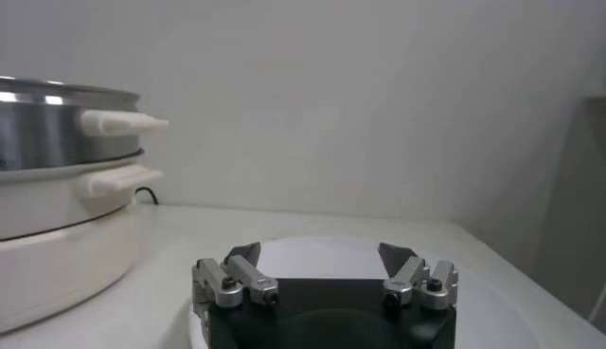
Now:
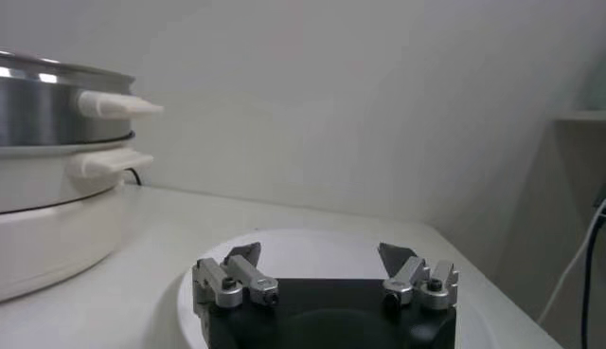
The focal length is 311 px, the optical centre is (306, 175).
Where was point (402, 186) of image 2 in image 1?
[423, 185]
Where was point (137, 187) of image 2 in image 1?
[154, 206]
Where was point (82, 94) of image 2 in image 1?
[84, 113]
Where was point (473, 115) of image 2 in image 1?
[492, 104]
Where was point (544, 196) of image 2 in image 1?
[580, 184]
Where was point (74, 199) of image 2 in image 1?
[84, 220]
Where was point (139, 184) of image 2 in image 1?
[156, 203]
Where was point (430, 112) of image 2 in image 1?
[445, 105]
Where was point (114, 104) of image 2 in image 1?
[116, 121]
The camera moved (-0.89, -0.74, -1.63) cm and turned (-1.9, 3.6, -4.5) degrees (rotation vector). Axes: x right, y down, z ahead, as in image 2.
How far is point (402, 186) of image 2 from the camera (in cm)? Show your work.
Match in image 1: (423, 185)
Lens distortion: small
With the camera's turn undone = (423, 185) rotated by (1.9, -3.6, 4.5) degrees = (400, 183)
Parallax in y = 183 − 186 = -3 px, too small to triangulate
Depth ≈ 68.5 cm
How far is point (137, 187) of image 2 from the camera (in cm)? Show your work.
Match in image 1: (154, 206)
Lens distortion: small
With the camera's turn undone = (154, 206) rotated by (1.9, -3.6, 4.5) degrees = (128, 183)
Parallax in x = 128 − 137 = -9 px, too small to triangulate
Depth ≈ 65.9 cm
